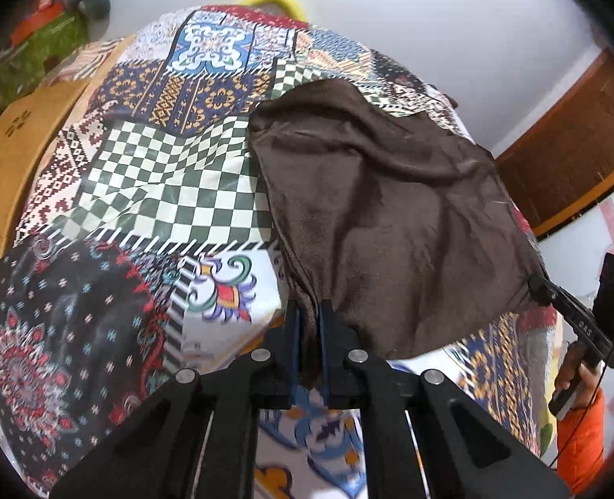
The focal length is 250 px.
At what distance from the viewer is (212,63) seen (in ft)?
0.898

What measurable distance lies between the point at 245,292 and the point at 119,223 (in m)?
0.108

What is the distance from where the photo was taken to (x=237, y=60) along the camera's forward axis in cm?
28.4

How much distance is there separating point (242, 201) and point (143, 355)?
4.98 inches

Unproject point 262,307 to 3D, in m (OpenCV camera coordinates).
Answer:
(-0.026, 0.034, 0.138)

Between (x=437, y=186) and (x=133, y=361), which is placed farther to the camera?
(x=437, y=186)

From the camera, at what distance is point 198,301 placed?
131 mm

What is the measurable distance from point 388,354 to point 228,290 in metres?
0.102

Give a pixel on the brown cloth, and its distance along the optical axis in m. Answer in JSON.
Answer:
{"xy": [389, 213], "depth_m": 0.176}

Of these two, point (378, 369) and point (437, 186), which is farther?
point (437, 186)

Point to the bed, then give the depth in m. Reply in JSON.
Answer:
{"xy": [122, 181], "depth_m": 0.197}

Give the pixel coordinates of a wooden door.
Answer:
(569, 157)

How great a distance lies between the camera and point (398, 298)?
0.474 feet

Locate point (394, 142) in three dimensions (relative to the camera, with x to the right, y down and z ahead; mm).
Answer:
(84, -102, 209)

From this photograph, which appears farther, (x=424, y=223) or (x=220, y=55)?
(x=220, y=55)

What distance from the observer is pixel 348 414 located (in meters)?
0.117

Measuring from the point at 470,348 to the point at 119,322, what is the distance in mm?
251

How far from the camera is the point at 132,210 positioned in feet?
0.474

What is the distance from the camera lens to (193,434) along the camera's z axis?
0.165 feet

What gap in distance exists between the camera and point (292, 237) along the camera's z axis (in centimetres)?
15.1
